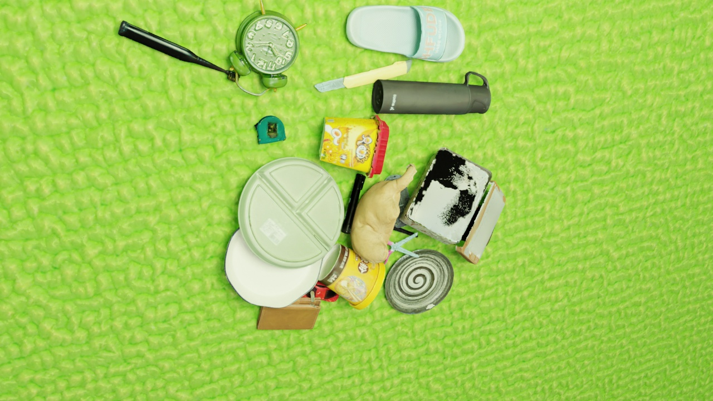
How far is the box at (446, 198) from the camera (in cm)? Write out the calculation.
Endpoints: (417, 186), (494, 228)
Physical size ≈ 19.2 cm
Apparent size = √((494 - 417)² + (228 - 186)²) = 88 px
Focal length ≈ 510 px
Depth = focal length · physical size / apparent size = 510 · 19.2 / 88 = 111.3 cm
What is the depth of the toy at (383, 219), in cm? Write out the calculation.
Endpoints: (410, 164), (376, 263)
Physical size ≈ 21.7 cm
Apparent size = √((410 - 376)² + (263 - 164)²) = 105 px
Depth = focal length · physical size / apparent size = 510 · 21.7 / 105 = 105.4 cm
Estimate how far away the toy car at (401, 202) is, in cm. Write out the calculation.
Endpoints: (394, 174), (404, 226)
Physical size ≈ 11.8 cm
Apparent size = √((404 - 394)² + (226 - 174)²) = 53 px
Depth = focal length · physical size / apparent size = 510 · 11.8 / 53 = 113.5 cm
